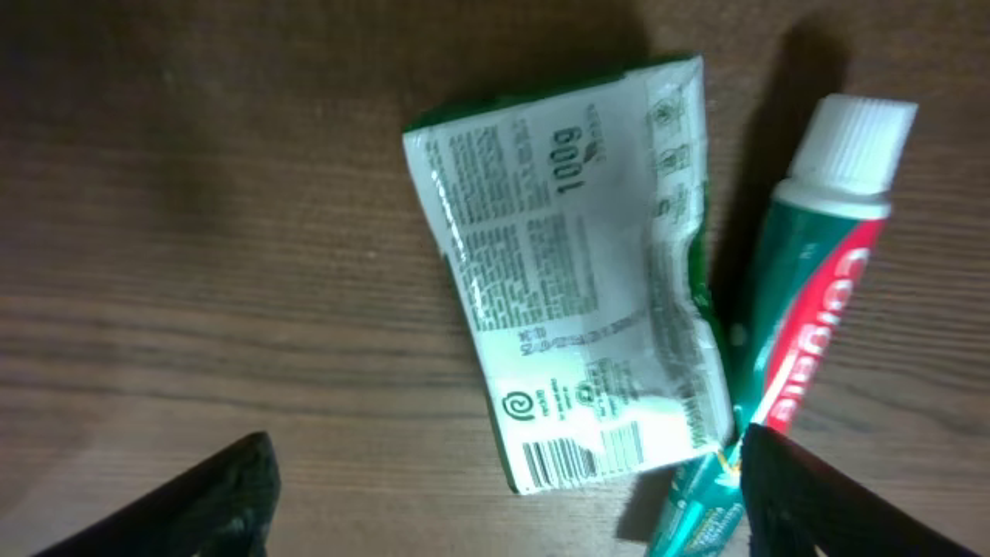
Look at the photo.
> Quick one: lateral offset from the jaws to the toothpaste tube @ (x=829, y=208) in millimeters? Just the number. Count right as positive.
70
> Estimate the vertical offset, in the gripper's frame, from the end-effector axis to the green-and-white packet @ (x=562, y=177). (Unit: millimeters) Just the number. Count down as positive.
-51
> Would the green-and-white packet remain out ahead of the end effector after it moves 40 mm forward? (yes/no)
no
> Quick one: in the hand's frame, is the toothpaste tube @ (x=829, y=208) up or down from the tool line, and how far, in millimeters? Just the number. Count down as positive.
-41
